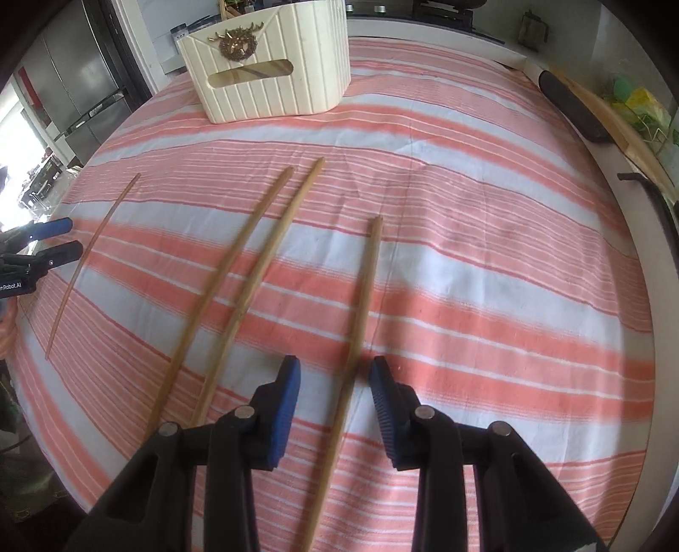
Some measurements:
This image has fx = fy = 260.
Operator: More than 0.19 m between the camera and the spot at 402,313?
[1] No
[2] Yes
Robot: [1] No
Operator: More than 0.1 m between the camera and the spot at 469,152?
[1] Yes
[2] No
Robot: [1] Yes
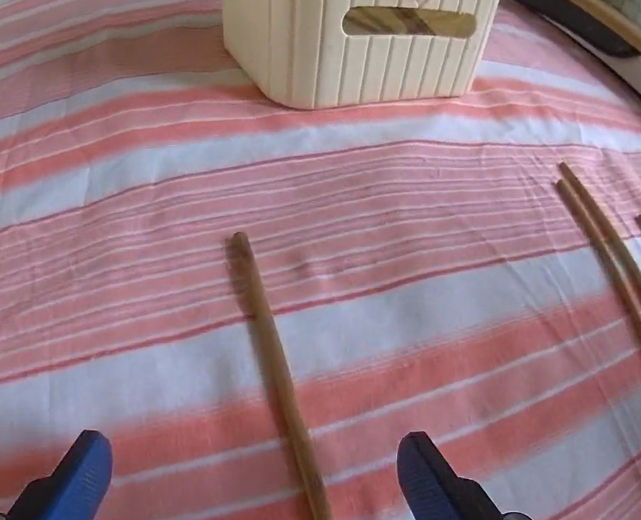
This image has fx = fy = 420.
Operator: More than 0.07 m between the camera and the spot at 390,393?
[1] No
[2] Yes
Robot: [2] Yes
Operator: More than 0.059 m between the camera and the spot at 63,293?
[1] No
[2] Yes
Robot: [2] Yes
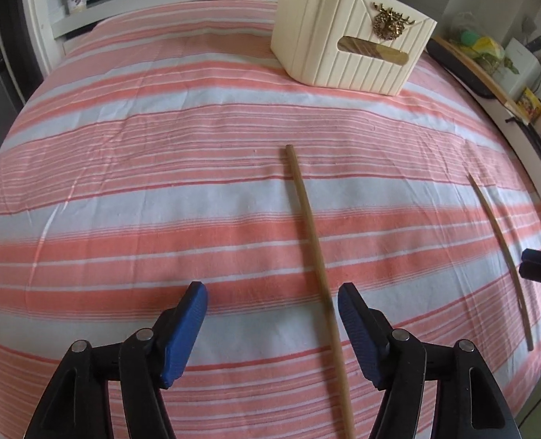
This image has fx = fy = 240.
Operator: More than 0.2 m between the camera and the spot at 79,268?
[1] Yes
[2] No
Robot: [2] No
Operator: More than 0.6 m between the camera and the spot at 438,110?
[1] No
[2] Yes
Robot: [1] No
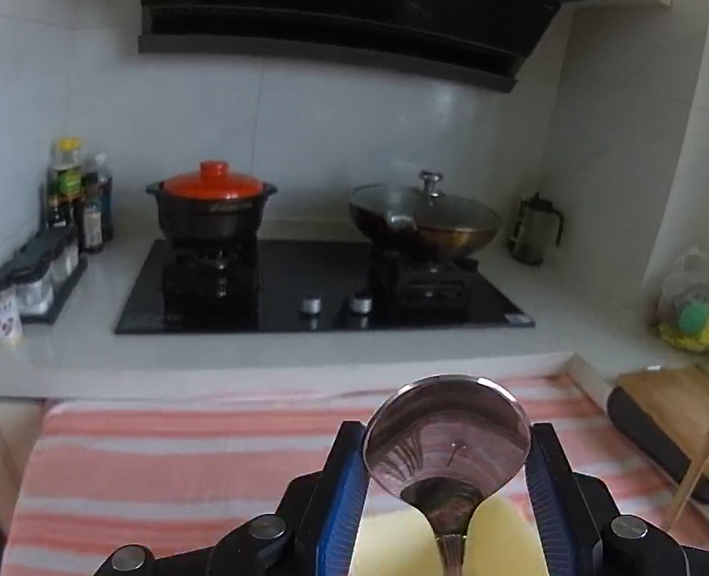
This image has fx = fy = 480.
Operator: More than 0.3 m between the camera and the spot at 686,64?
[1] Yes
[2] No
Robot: [1] Yes
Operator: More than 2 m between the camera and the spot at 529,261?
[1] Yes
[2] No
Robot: [2] No
